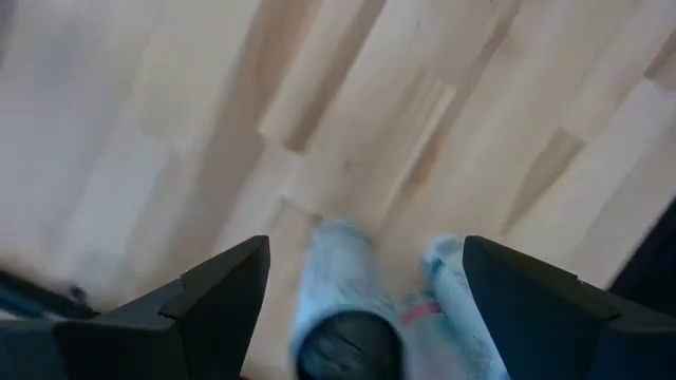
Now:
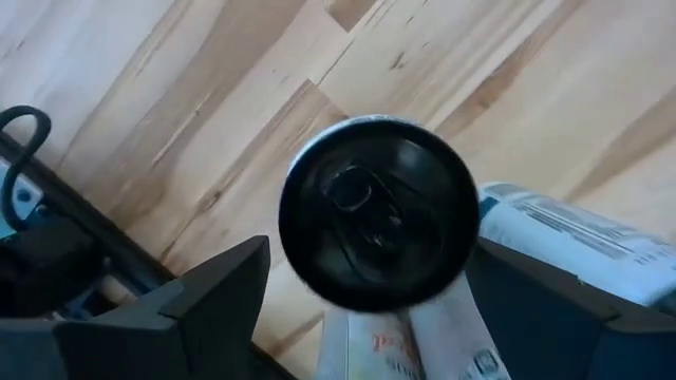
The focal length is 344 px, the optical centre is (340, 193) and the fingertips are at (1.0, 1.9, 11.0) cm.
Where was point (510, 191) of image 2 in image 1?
[450, 252]
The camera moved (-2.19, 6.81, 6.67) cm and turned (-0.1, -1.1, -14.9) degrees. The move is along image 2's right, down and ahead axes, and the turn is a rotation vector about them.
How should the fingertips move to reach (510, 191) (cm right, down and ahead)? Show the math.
In image 1: (450, 252)
Lens distortion: small
Without the rotation = (450, 252) rotated by (0.1, 1.1, 14.9) degrees = (438, 279)
Parallax in y = 279 - 191 = 88 px
Pixels from centre = 279 - 193 = 86 px
Depth = (focal length × move down - pixels from centre × move ahead) / parallax = (344 × 6.81 - 86 × 6.67) / 88 = (2342.64 - 573.62) / 88 = 1769.02 / 88 = 20.1 cm
Right of the camera = (x - centre x) × depth / focal length = (510 - 340) × 20.1 / 344 = 9.9 cm
Down from the camera = (y - centre y) × depth / focal length = (191 - 193) × 20.1 / 344 = -0.1 cm
Offset = (right, down, depth) - fingertips = (9.9, -0.1, 20.1) - (1.0, 1.9, 11.0) = (8.9, -2.0, 9.1) cm
If I closed now, would that point be between the fingertips? no
